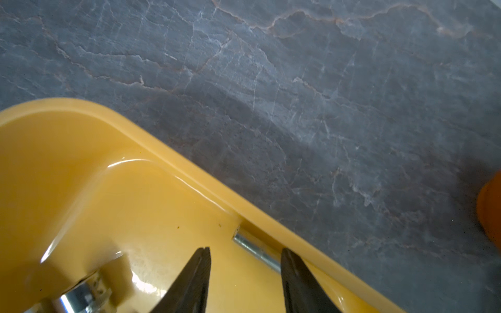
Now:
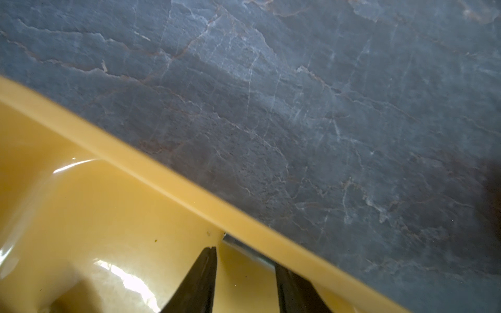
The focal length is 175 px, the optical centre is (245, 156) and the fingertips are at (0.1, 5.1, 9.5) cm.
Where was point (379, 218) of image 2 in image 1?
[364, 202]
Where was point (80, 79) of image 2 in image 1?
[124, 90]
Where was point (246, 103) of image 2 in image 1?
[252, 107]
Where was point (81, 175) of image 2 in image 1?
[125, 170]
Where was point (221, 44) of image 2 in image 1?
[232, 61]
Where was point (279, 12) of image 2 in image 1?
[278, 35]
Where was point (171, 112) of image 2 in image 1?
[193, 115]
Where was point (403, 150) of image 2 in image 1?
[385, 146]
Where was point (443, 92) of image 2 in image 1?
[420, 97]
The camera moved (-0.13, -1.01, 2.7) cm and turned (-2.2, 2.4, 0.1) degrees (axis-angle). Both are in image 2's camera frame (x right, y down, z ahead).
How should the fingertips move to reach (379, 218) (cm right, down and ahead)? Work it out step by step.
In image 1: (364, 202)
Lens distortion: small
With the camera's turn undone = (364, 202) rotated by (2.2, -2.4, -0.1) degrees = (353, 194)
Disparity in x = 353 − 379 = -26 px
Pixels from centre = 353 − 245 = 108 px
Depth = (focal length × move right − pixels from centre × move ahead) ÷ disparity = (175 × (-0.13) − 108 × 2.7) ÷ (-26) = (-22.75 − 291.6) ÷ (-26) = -314.35 ÷ (-26) = 12.1 cm
Right of the camera ≈ 9.3 cm
Down from the camera ≈ 4.0 cm
Offset = (right, down, depth) − fingertips = (9.3, 4.0, 12.1) − (0.1, 5.1, 9.5) = (9.2, -1.1, 2.6) cm
Between the fingers? no
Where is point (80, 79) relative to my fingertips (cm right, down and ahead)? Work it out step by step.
In image 1: (124, 90)
Lens distortion: small
With the camera's turn undone = (124, 90) rotated by (2.2, -2.4, -0.1) degrees = (111, 80)
Disparity in x = 111 − 80 = 31 px
Pixels from centre = 111 − 245 = -134 px
Depth = (focal length × move right − pixels from centre × move ahead) ÷ disparity = (175 × (-0.13) − (-134) × 2.7) ÷ 31 = (-22.75 − (-361.8)) ÷ 31 = 339.05 ÷ 31 = 10.9 cm
Right of the camera ≈ -10.3 cm
Down from the camera ≈ -4.4 cm
Offset = (right, down, depth) − fingertips = (-10.3, -4.4, 10.9) − (0.1, 5.1, 9.5) = (-10.4, -9.5, 1.4) cm
Between the fingers? no
